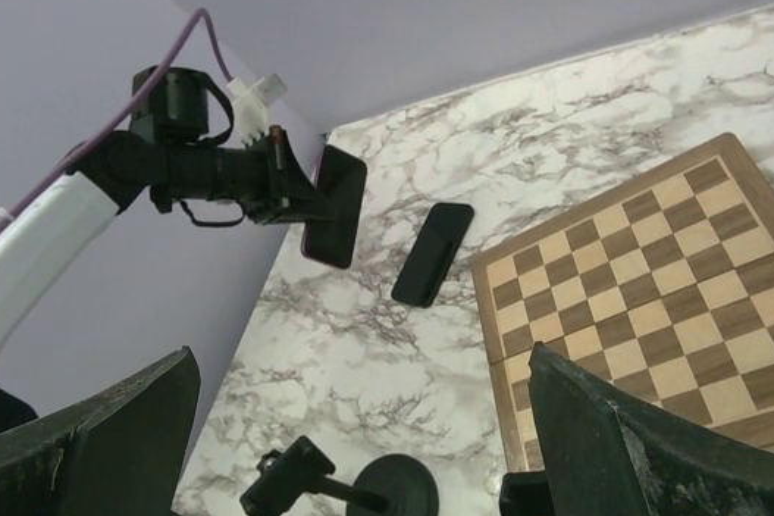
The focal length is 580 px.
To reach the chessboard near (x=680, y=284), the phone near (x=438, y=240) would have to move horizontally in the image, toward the right.
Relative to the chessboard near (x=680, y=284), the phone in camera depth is farther.
